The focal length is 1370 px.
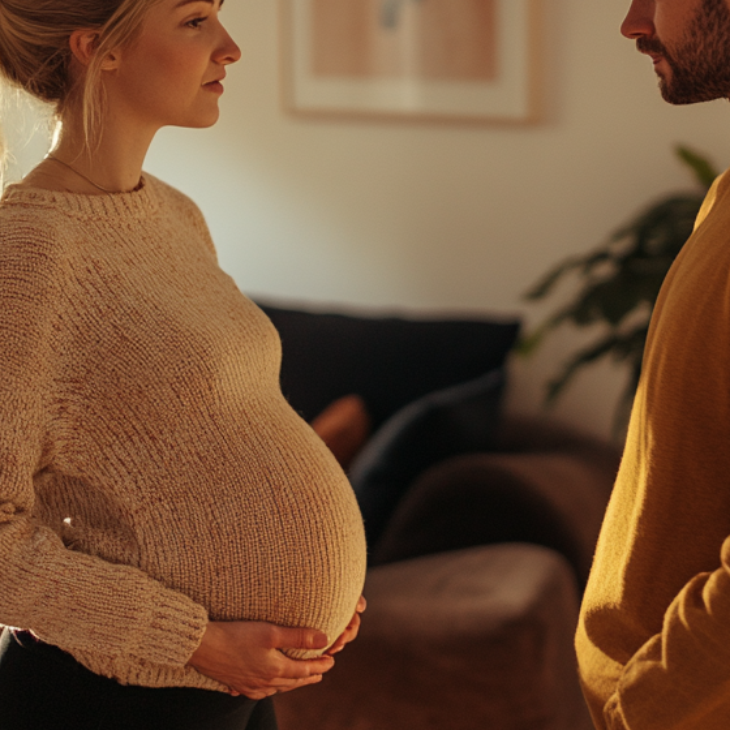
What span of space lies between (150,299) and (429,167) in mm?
2028

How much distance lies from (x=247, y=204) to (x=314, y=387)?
647mm

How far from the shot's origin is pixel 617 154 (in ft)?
10.1

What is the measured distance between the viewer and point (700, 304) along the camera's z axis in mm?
1080

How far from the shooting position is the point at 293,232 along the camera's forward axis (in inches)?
138

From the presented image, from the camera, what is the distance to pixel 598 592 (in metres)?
1.23

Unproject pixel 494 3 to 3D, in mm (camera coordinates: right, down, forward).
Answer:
(301, -840, 3121)

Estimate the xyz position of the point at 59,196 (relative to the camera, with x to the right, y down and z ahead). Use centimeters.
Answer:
(-30, -17, 134)

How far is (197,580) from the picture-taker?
1.34 meters

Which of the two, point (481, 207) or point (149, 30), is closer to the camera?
point (149, 30)

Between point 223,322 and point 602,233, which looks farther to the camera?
point 602,233

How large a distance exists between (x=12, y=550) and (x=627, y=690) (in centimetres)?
55

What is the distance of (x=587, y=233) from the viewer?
3.14m

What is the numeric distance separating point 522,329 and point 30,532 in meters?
2.06

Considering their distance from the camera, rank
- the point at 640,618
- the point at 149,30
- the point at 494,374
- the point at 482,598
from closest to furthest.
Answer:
the point at 640,618, the point at 149,30, the point at 482,598, the point at 494,374

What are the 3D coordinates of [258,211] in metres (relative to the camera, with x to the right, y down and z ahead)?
(-0.28, -0.40, 3.56)

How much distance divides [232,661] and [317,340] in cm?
191

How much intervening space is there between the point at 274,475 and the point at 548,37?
6.51 ft

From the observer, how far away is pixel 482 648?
2.39 metres

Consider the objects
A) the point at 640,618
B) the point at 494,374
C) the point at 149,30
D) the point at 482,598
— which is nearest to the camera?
the point at 640,618

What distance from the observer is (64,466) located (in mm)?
1314

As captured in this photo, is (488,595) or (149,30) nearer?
(149,30)

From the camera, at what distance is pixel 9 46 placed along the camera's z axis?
140 cm
